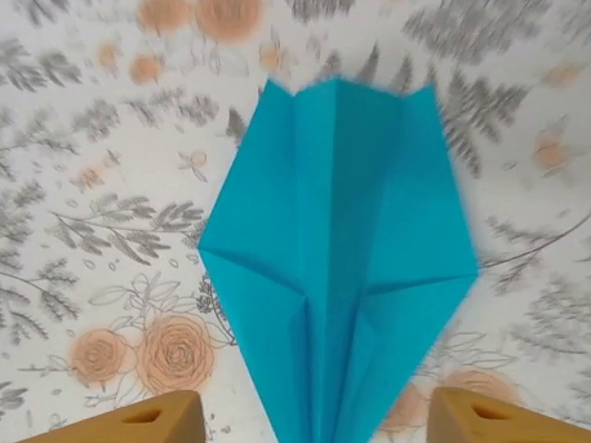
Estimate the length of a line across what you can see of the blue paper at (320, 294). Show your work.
Physical size ≈ 11.6 cm
Endpoints: (228, 318), (473, 255)
Size in pixels = sqrt((473 - 228)^2 + (318 - 255)^2) = 253 px
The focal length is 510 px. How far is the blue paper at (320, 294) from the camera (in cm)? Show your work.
Distance = focal length * physical size / size in pixels = 510 * 11.6 / 253 = 23.4 cm
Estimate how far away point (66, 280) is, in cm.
27.2
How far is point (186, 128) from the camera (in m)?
0.281
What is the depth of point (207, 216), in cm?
26.9
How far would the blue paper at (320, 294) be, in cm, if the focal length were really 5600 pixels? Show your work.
Distance = focal length * physical size / size in pixels = 5600 * 11.6 / 253 = 256.8 cm
